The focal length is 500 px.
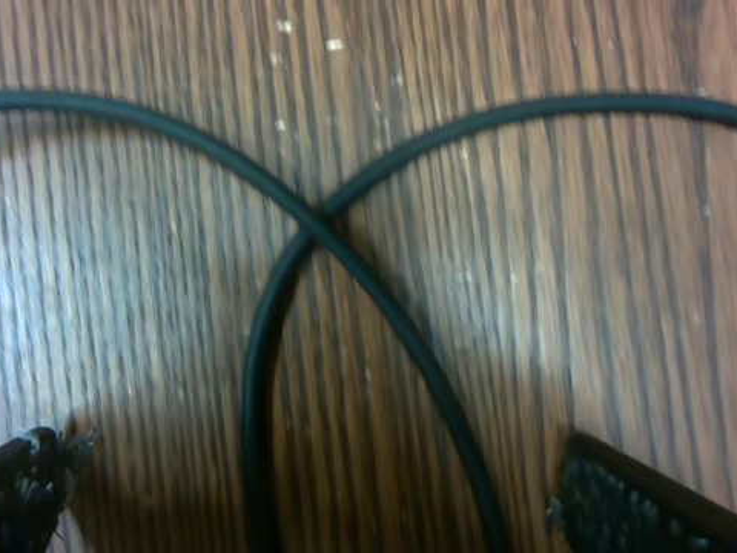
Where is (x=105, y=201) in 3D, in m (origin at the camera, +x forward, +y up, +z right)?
(0.096, 0.015, -0.053)

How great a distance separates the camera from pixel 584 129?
0.346ft

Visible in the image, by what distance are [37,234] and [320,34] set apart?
0.07 m

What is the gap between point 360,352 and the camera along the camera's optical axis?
10.0 centimetres

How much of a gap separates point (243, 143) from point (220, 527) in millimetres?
77

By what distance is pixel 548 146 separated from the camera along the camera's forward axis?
0.343 feet

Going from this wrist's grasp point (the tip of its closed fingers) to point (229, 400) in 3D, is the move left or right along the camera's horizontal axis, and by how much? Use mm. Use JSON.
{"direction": "left", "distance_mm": 18}

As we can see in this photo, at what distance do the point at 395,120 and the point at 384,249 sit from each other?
0.03 metres

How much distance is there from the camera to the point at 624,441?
105 millimetres

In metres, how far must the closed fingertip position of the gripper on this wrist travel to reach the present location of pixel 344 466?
0.008

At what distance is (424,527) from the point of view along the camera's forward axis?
10.1cm

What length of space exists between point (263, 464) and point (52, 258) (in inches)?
2.34

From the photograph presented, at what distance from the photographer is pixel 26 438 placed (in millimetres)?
80

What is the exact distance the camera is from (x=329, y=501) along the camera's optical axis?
9.9 centimetres

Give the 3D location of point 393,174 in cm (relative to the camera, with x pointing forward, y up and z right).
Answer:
(10.1, 2.1, 0.5)

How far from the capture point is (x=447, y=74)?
103 mm

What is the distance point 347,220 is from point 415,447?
0.05 metres

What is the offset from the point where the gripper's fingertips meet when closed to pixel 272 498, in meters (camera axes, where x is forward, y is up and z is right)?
(0.004, -0.010, -0.010)

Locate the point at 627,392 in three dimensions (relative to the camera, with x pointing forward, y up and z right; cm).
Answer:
(10.5, -2.3, 5.2)

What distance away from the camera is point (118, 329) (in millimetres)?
96
